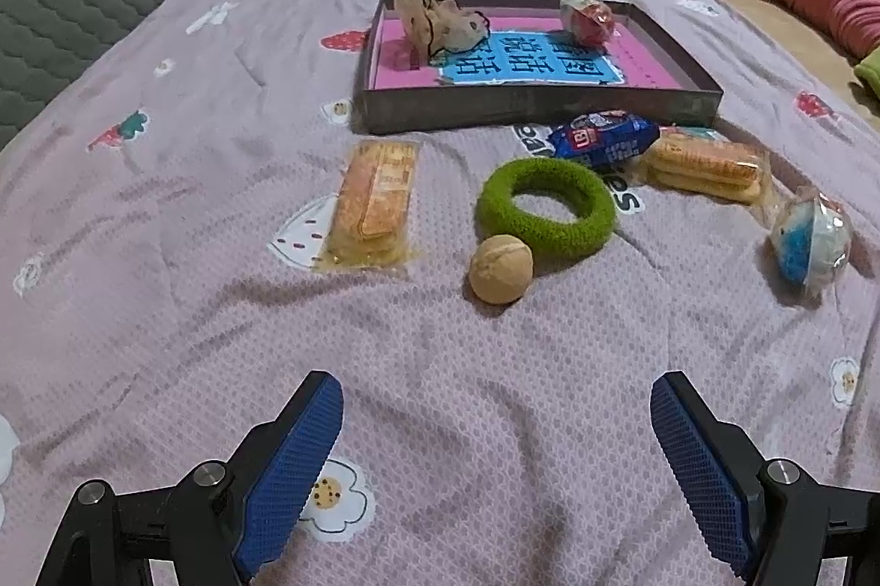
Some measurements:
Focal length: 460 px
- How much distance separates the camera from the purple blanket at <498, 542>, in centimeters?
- Estimated at 14.2 centimeters.
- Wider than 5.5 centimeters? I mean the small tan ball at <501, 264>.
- nope
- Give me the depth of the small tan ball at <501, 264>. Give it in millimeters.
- About 217 millimeters from the camera.
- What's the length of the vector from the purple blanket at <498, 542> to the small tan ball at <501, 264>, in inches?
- About 4.9 inches, straight-line.
